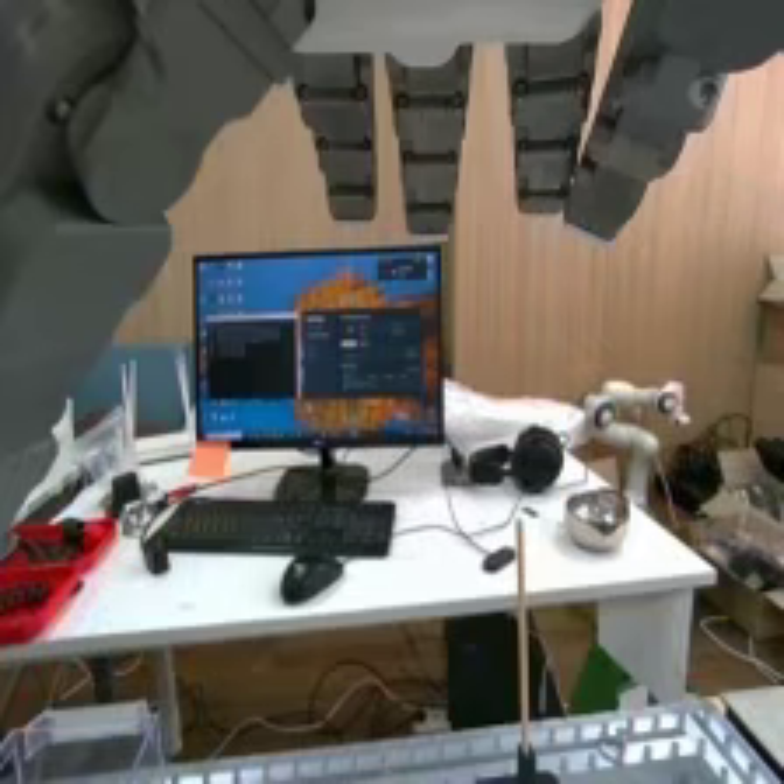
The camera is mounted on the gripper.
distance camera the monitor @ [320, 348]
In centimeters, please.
104.0 centimeters
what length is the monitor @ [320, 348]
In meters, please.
0.530 meters
